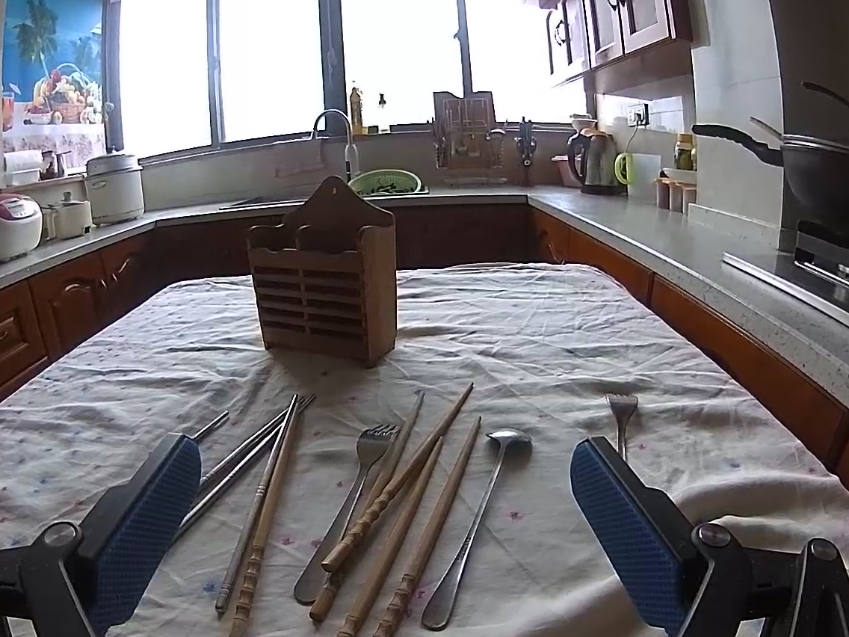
<question>I'm curious how wide the slatted wooden utensil holder is. Reply in plain English.</question>
<answer>The slatted wooden utensil holder measures 15.9 cm across.</answer>
<question>I'm wondering how far the slatted wooden utensil holder located at column 326, row 291 is from the kettle located at column 594, row 164. Reply in plain English.</question>
<answer>The distance from the kettle to the slatted wooden utensil holder is 143.2 cm.</answer>
<question>In this image, which is closer: the kettle or the slatted wooden utensil holder? Reply in plain English.</question>
<answer>Comparing the kettle with the slatted wooden utensil holder, the nearer to the camera is the slatted wooden utensil holder.</answer>
<question>how far away is the spoon from the camera in this shot
Reply in plain English.</question>
<answer>The estimated depth of the spoon from the camera is 24.4 cm.</answer>
<question>distance from camera to the fork? Reply in plain English.</question>
<answer>The camera's distance to the fork comes out to 27.5 cm.</answer>
